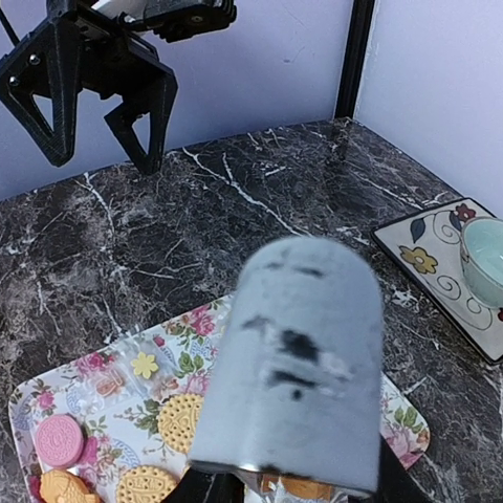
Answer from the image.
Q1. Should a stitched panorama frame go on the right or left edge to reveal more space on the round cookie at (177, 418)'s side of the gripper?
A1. left

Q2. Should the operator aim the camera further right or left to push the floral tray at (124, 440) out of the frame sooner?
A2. right

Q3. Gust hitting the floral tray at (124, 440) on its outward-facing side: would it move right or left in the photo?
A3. right

